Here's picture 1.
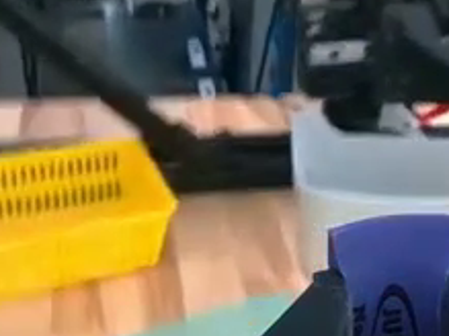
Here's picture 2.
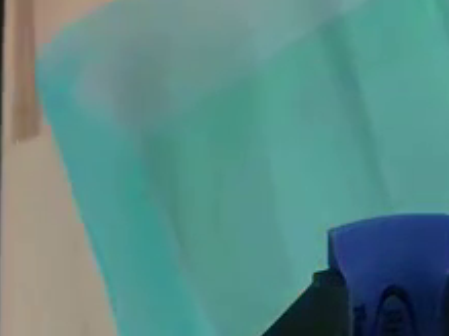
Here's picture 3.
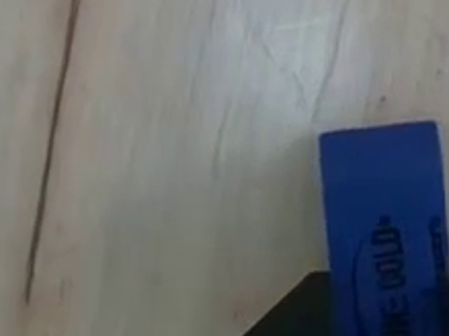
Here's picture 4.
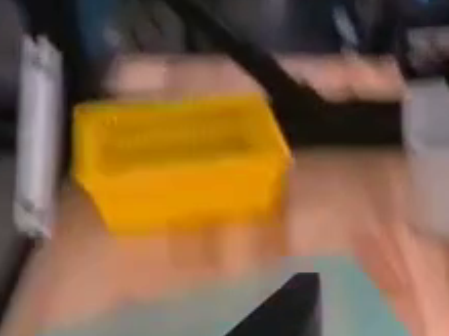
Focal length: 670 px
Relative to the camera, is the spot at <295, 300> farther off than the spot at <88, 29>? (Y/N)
N
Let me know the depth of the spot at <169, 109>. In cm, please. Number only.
57.5
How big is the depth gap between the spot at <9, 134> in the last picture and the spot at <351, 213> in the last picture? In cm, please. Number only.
10.7
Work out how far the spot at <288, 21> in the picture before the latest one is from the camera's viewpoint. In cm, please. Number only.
10.7
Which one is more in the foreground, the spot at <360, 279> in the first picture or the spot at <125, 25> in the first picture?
spot at <360, 279> in the first picture
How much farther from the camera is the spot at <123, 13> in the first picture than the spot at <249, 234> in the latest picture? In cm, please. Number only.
224.1
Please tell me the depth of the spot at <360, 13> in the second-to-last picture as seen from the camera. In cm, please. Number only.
10.5
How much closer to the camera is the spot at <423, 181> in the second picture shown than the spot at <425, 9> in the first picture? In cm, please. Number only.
12.4
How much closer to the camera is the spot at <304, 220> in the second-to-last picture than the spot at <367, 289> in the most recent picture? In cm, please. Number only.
35.2
